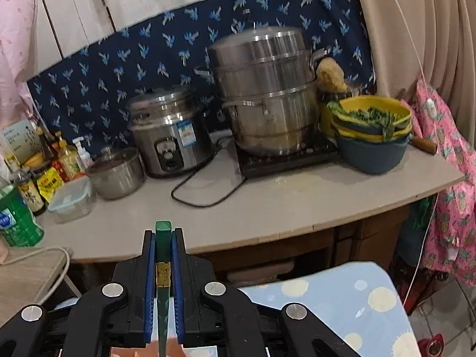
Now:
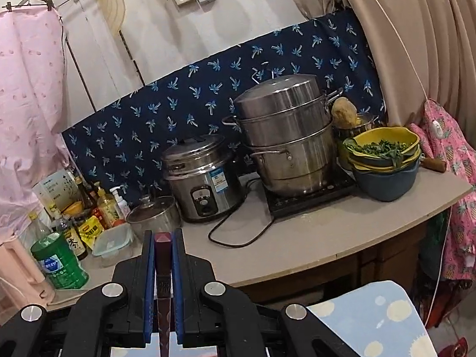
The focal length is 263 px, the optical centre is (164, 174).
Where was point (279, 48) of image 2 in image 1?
[264, 2]
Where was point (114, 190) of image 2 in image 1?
[77, 142]
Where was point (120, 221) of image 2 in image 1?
[80, 174]
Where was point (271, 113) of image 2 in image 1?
[249, 62]
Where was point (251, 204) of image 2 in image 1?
[220, 162]
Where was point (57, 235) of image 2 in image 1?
[11, 188]
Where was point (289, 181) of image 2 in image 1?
[263, 139]
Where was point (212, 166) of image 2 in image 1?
[179, 117]
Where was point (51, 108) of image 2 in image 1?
[16, 55]
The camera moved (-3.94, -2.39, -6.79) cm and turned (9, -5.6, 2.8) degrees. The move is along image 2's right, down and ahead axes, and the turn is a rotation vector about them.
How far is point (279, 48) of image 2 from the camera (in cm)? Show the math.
Same point in image 1: (264, 2)
Lens distortion: too large to triangulate
Depth ≈ 85.7 cm
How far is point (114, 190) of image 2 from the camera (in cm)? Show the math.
Same point in image 1: (77, 142)
Lens distortion: small
Corrected for the turn = (77, 142) rotated by (-9, 5.6, -2.8) degrees = (105, 187)
Parallax in x = 105 − 114 = -9 px, too small to triangulate
Depth ≈ 117.1 cm
